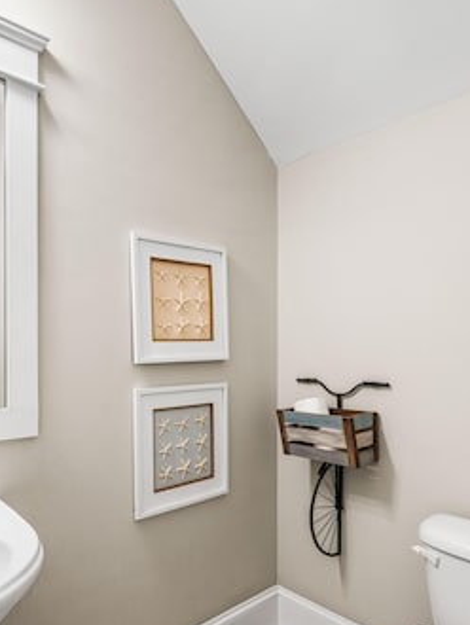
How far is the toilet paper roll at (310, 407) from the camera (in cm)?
168.5
